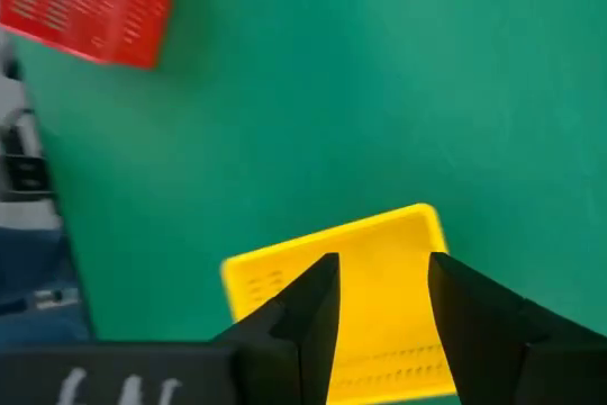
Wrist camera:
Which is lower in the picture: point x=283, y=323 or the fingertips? point x=283, y=323
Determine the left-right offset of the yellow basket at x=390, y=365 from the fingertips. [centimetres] 2.0 to the right
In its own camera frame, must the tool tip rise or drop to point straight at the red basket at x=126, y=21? up
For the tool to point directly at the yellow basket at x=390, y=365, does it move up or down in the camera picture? down
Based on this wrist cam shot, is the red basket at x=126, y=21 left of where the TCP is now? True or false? true
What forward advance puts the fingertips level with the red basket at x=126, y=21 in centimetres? 25.1
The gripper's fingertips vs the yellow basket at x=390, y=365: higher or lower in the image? higher
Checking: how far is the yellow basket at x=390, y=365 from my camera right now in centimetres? 25.7
